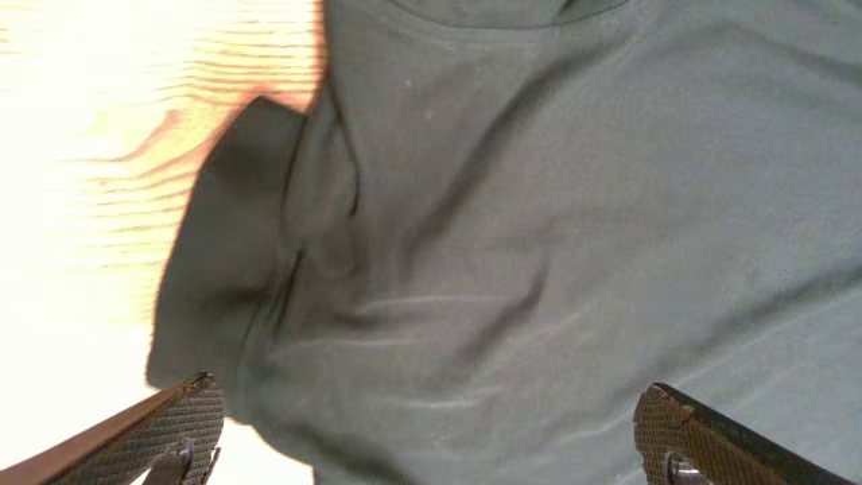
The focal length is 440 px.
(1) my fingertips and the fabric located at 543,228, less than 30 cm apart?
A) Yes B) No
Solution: A
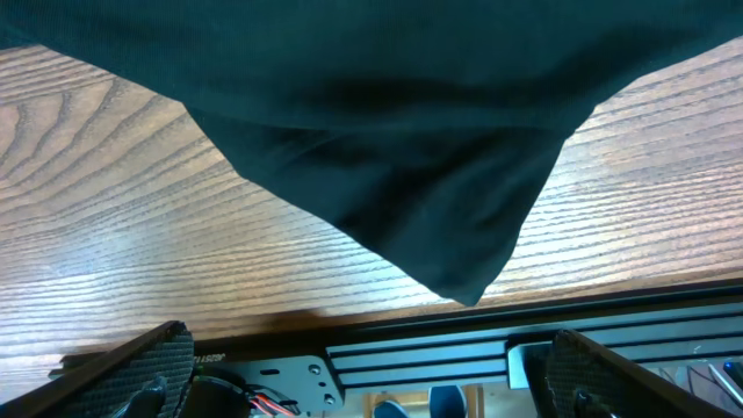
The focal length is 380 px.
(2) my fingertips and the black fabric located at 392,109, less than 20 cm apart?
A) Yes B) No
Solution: A
